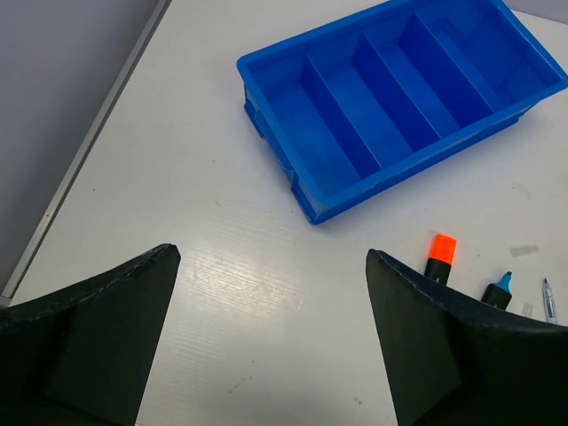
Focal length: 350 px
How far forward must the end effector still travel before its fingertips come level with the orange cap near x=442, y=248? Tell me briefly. Roughly 148 mm ahead of the tips.
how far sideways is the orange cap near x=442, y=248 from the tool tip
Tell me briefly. For the orange cap near x=442, y=248: 190 mm to the right.
